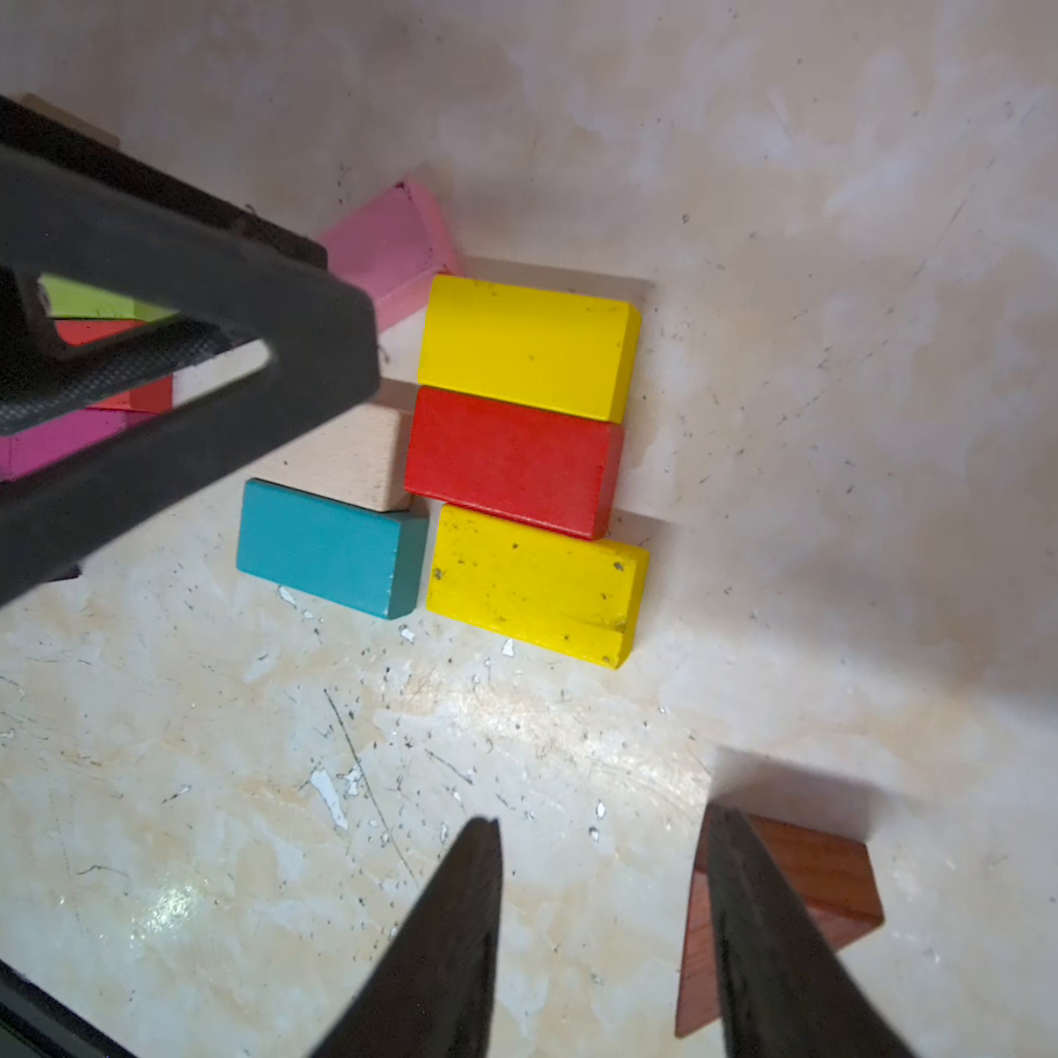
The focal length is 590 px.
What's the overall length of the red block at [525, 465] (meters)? 0.063 meters.
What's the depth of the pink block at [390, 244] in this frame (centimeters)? 17.9 centimeters.
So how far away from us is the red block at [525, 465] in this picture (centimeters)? 16.7 centimeters.
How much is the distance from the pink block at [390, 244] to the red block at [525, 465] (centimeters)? 7.6 centimeters.
